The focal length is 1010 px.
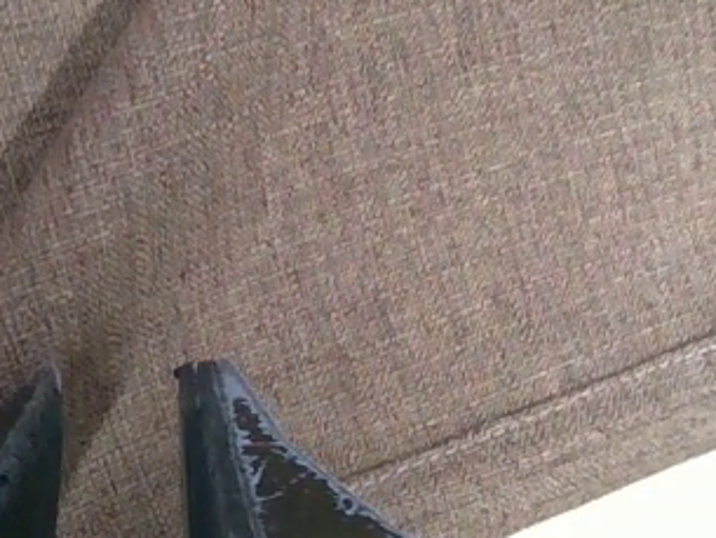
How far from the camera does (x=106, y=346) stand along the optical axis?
16.1 centimetres

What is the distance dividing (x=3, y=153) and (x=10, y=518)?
0.258ft

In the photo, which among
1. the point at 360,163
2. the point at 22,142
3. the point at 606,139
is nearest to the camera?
the point at 22,142

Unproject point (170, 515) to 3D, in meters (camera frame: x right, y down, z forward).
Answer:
(-0.032, 0.041, 0.168)

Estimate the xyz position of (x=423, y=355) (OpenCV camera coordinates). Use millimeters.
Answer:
(11, 16, 191)

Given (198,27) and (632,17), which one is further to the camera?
(632,17)

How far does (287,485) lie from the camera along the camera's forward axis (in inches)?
4.07

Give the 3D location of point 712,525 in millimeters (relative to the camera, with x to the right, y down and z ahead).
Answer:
(78, 57, 247)

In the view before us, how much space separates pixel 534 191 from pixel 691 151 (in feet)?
0.127

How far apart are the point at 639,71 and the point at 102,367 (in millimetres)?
121

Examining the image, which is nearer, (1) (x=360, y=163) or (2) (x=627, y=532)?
(1) (x=360, y=163)

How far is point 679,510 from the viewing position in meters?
0.241

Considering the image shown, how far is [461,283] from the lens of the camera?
0.193 m

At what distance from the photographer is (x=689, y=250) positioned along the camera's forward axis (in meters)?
0.217

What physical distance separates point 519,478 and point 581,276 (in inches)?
1.60

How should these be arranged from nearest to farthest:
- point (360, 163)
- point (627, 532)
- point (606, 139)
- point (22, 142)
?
point (22, 142)
point (360, 163)
point (606, 139)
point (627, 532)

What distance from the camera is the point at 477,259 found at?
0.194 metres

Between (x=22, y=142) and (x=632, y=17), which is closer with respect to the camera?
(x=22, y=142)

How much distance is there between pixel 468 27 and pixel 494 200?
3.3 centimetres

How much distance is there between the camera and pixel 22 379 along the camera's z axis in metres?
0.154

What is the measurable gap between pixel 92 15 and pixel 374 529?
0.102 m

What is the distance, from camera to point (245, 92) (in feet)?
0.565

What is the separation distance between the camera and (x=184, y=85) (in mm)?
167
